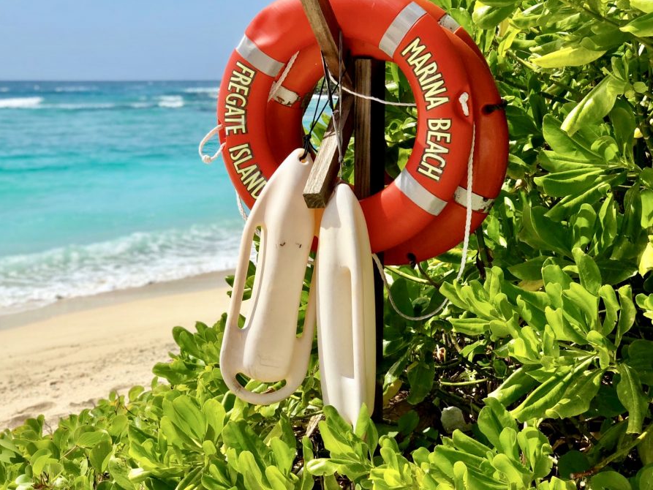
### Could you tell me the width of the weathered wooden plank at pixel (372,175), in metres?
roughly 0.08 m

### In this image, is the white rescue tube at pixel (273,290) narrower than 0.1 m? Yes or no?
no

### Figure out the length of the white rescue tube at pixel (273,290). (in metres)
roughly 0.69 m

